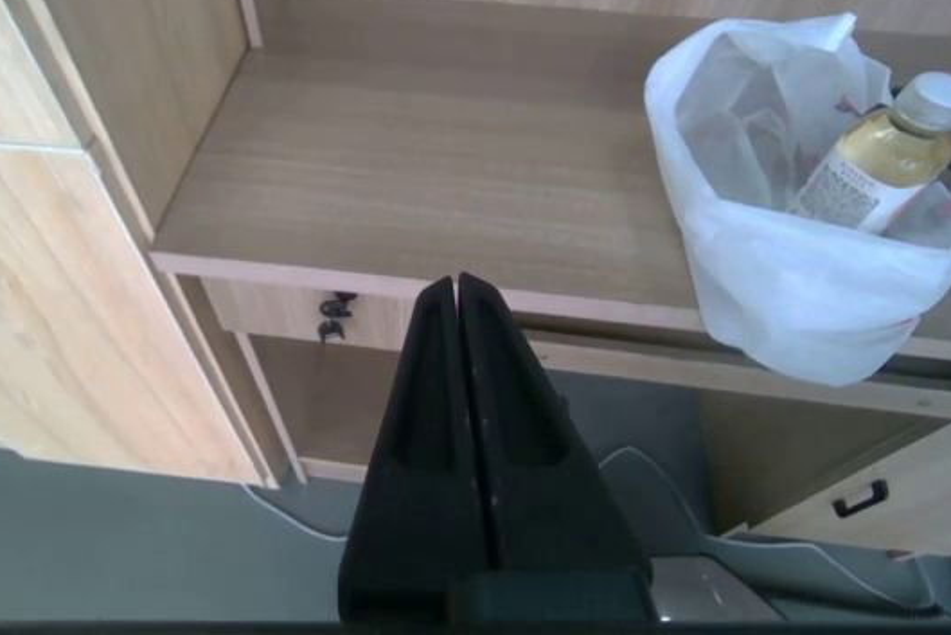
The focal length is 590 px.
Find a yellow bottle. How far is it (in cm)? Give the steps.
Position in the image: (885, 148)
Opposite edges: (859, 122), (923, 187)
Apparent size = sqrt((923 - 859)^2 + (187 - 122)^2) = 91 px
Physical size ≈ 6.4 cm
Distance from the camera = focal length * physical size / apparent size = 590 * 6.4 / 91 = 41.5 cm
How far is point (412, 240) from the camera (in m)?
0.551
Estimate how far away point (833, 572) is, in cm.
106.6
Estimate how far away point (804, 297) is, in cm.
44.1
